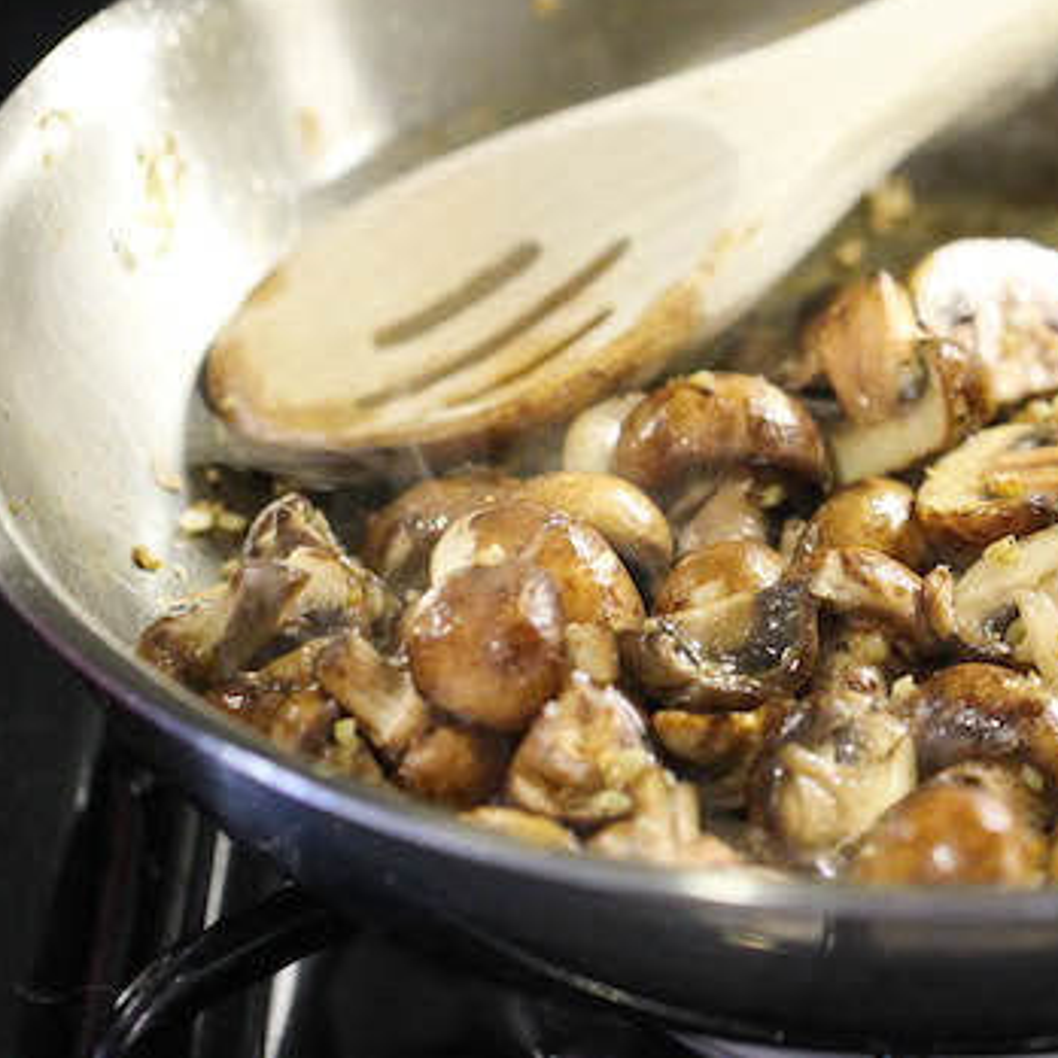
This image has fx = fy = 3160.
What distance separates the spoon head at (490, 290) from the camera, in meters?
0.540 m
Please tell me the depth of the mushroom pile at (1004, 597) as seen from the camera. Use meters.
0.475 m
